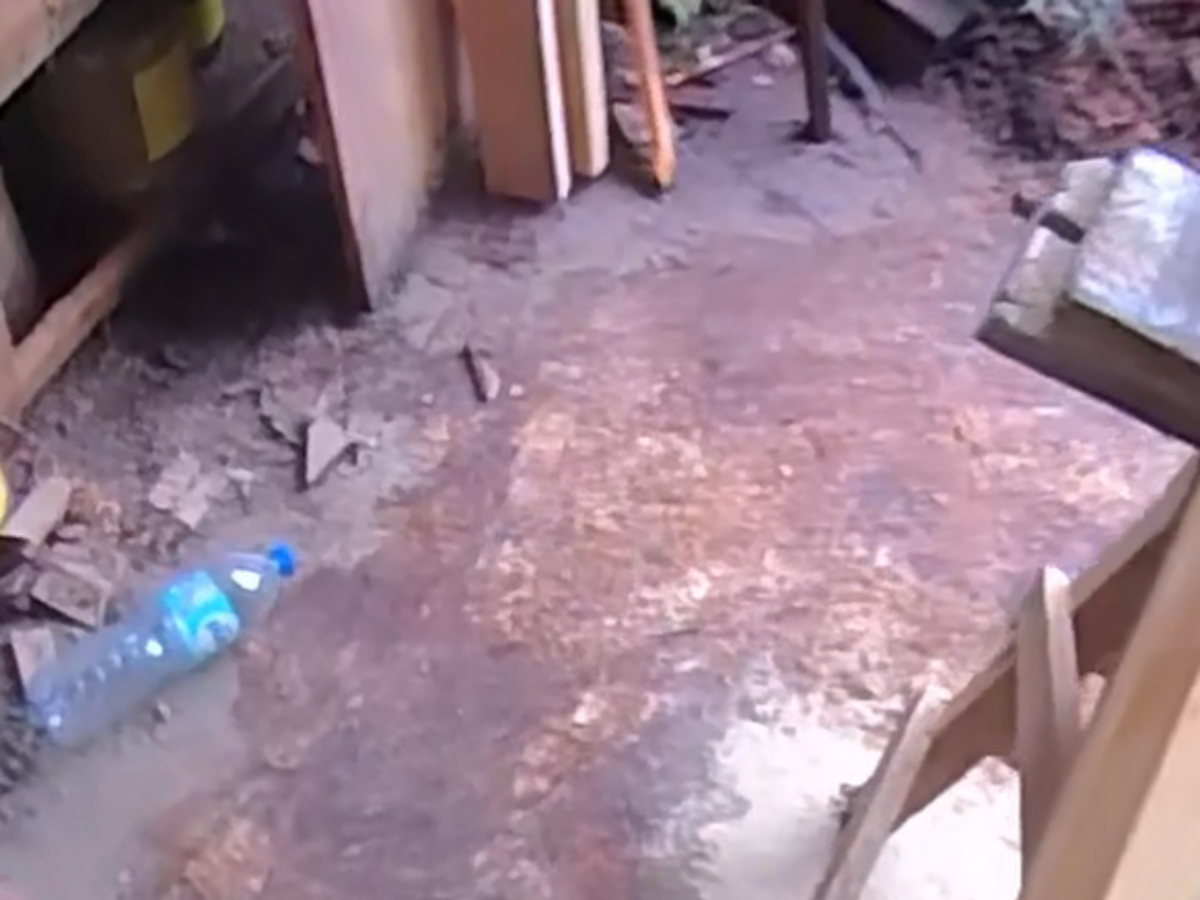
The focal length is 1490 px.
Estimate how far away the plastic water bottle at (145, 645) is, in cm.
143.2
